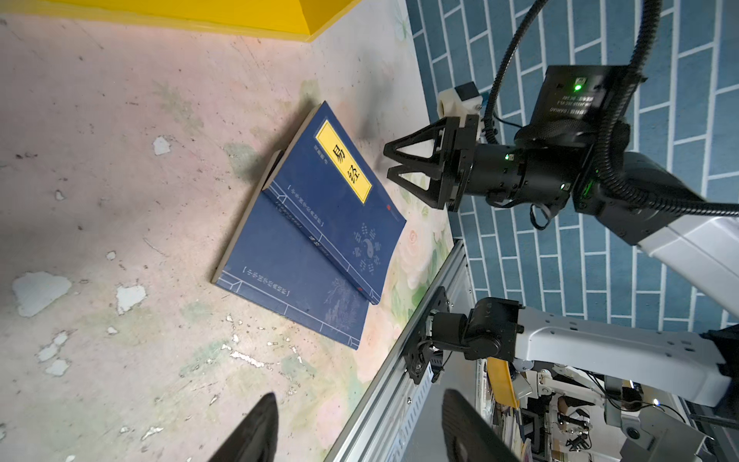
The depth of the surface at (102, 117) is 15.4 cm.
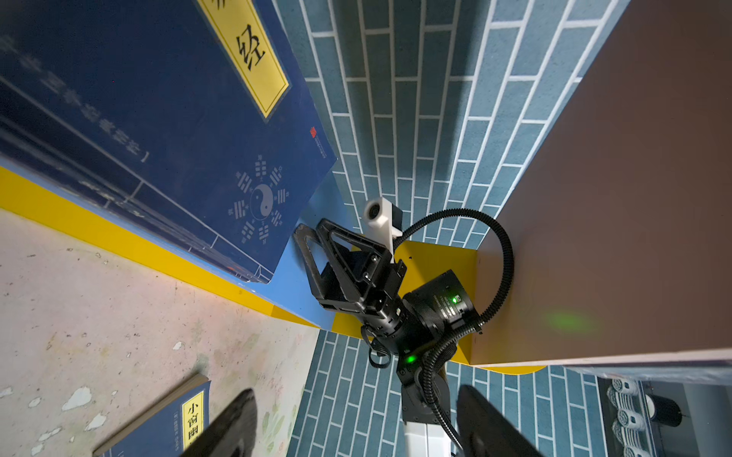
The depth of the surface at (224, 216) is 15.9 cm.
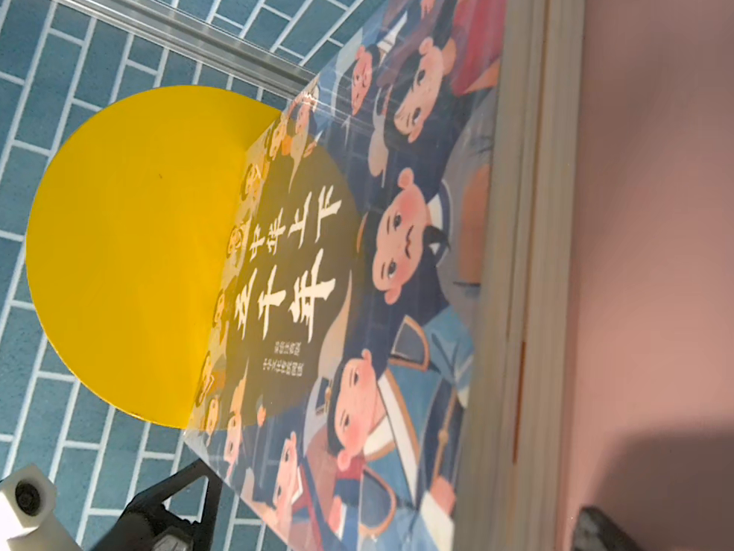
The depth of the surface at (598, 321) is 10.9 cm.
